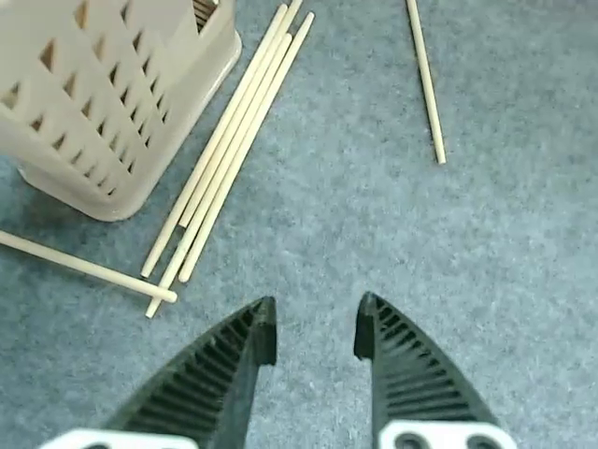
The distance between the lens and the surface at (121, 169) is 20.6 cm.
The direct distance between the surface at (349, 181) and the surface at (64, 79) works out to 15.9 cm.
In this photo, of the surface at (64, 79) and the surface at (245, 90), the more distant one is the surface at (245, 90).
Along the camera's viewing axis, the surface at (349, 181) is 25.9 cm out.
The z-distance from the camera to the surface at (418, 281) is 25.0 cm.
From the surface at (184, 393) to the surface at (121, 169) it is 14.9 cm.
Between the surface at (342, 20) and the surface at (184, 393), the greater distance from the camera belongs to the surface at (342, 20).
